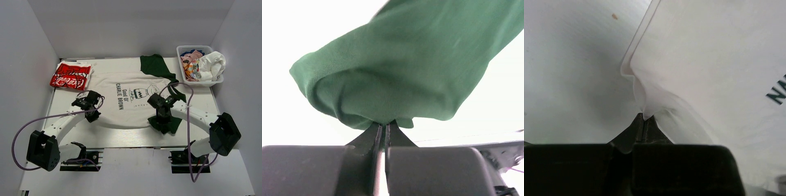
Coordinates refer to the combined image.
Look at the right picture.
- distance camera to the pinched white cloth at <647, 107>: 19.9 centimeters
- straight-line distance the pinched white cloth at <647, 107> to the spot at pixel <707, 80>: 8.1 centimeters
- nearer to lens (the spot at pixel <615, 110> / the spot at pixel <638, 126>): The spot at pixel <638, 126>
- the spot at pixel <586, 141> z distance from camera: 22.7 centimeters
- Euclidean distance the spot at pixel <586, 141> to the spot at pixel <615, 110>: 6.7 centimeters
